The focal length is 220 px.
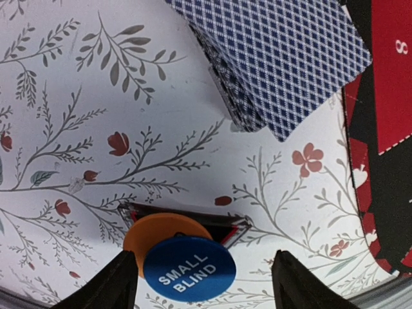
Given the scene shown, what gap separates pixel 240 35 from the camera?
66 mm

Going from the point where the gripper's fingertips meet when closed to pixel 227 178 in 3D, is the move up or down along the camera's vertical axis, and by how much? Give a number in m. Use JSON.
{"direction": "up", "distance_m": 0.038}

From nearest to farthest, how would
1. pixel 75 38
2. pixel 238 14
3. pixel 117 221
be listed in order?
pixel 238 14
pixel 75 38
pixel 117 221

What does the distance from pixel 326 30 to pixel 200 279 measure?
0.423 ft

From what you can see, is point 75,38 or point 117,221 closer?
point 75,38

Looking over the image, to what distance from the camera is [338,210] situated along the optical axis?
0.117 meters

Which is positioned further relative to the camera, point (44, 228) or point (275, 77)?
point (44, 228)

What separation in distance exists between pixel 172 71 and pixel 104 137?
0.046 metres

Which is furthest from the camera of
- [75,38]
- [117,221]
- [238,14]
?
[117,221]

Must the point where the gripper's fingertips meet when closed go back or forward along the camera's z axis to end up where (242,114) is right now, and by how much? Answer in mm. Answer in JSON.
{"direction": "back", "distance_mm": 18}

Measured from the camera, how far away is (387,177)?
112 millimetres

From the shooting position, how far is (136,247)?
0.099m

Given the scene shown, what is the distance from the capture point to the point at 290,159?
10.8cm

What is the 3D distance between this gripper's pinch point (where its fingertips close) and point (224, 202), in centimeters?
3.3

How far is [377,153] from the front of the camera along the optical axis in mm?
107

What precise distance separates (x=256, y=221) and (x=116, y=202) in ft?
0.251

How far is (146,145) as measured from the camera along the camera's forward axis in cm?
10.3

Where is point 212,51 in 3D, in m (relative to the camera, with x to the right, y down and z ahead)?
(0.003, -0.033, 0.068)

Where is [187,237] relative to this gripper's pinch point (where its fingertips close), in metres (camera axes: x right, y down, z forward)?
(-0.008, -0.012, 0.002)

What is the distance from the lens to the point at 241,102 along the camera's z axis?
0.241 feet

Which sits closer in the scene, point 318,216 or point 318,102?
point 318,102

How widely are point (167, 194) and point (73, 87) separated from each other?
73mm

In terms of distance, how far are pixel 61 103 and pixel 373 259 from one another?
24.8 centimetres

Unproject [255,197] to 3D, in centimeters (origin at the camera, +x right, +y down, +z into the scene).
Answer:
(2.7, 2.4, 11.2)

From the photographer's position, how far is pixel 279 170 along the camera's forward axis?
109 mm

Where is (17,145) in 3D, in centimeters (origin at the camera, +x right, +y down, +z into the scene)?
(-11.2, -0.4, 9.9)
